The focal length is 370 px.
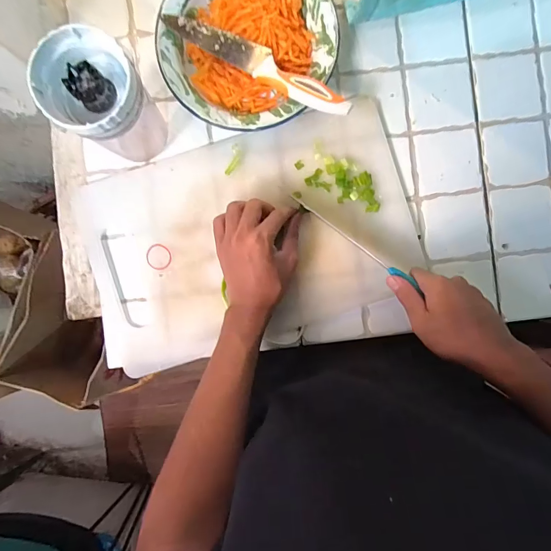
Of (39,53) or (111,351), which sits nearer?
(39,53)

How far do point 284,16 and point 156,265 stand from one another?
13.37 inches

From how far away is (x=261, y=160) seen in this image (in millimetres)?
463

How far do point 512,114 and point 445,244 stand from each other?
180 millimetres

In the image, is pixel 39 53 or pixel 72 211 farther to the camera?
pixel 72 211

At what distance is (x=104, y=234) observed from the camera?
472mm

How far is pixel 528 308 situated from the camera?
0.464 meters

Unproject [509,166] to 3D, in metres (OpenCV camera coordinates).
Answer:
(0.292, -0.136, 0.462)

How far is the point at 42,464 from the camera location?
141.5cm

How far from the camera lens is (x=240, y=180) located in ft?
1.515

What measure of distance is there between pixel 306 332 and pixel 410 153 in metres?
0.262

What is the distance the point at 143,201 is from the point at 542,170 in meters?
0.503

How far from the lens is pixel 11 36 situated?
16.61 inches

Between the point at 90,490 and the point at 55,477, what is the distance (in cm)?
15.6

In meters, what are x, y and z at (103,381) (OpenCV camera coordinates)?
(-0.346, 0.212, 0.745)

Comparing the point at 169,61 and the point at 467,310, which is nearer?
the point at 467,310

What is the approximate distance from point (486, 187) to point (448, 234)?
74 millimetres

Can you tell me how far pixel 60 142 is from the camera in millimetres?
480

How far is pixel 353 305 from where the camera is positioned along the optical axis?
0.470m

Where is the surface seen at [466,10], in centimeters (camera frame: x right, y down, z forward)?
(23.7, -33.0, 46.1)

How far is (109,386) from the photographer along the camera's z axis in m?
0.766
